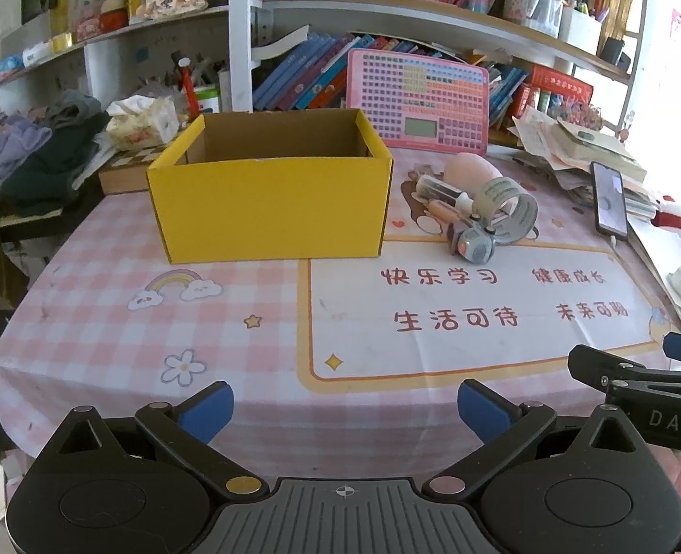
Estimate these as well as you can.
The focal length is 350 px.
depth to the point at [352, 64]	0.621 m
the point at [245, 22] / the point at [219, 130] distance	0.274 m
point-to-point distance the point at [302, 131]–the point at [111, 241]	0.313 m
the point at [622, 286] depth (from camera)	0.387 m
